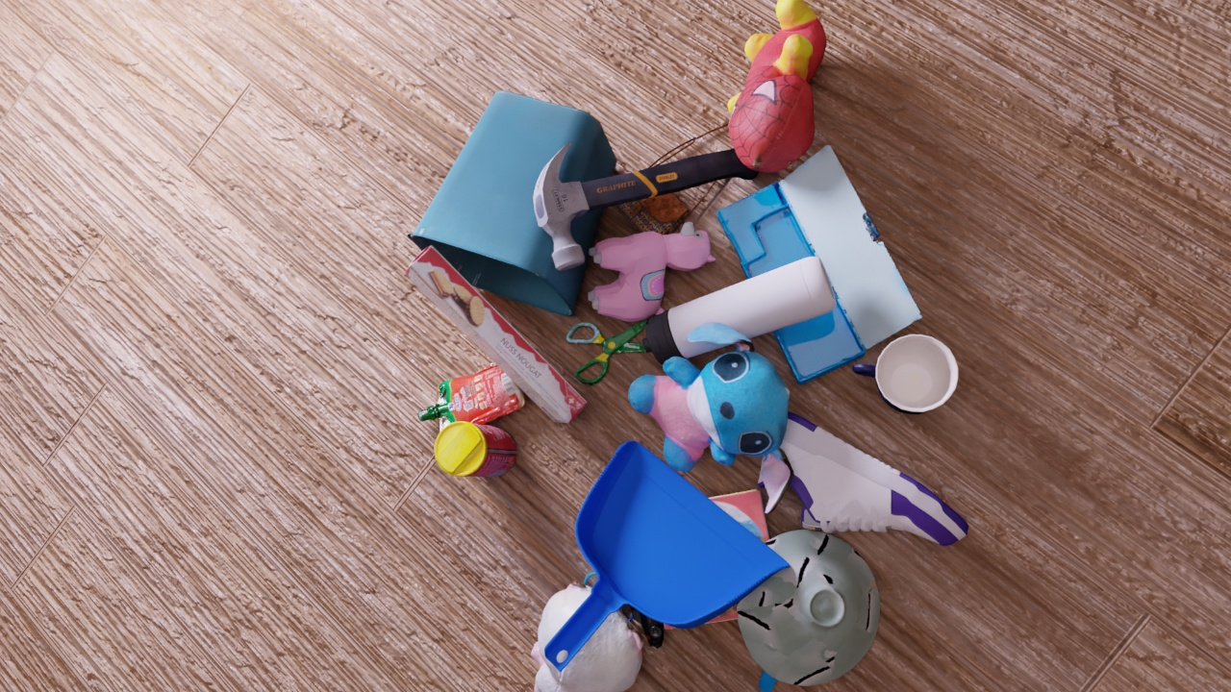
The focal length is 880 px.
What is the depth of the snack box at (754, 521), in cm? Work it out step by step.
Edge pixels: (739, 491), (735, 619)
True span ≈ 15.4 cm
Span in pixels = sqrt((739 - 735)^2 + (619 - 491)^2) = 128 px
Distance from the camera = focal length * true span / span in pixels = 880 * 15.4 / 128 = 105.9 cm
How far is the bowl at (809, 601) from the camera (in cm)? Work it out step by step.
Edge pixels: (808, 529), (808, 686)
True span ≈ 17.6 cm
Span in pixels = 686 - 529 = 157 px
Distance from the camera = focal length * true span / span in pixels = 880 * 17.6 / 157 = 98.6 cm
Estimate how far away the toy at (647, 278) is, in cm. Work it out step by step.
Edge pixels: (596, 286), (706, 263)
True span ≈ 14.3 cm
Span in pixels = sqrt((706 - 596)^2 + (286 - 263)^2) = 112 px
Distance from the camera = focal length * true span / span in pixels = 880 * 14.3 / 112 = 112.4 cm
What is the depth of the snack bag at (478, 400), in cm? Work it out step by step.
Edge pixels: (419, 418), (516, 385)
True span ≈ 13.7 cm
Span in pixels = sqrt((516 - 419)^2 + (418 - 385)^2) = 102 px
Distance from the camera = focal length * true span / span in pixels = 880 * 13.7 / 102 = 118.2 cm
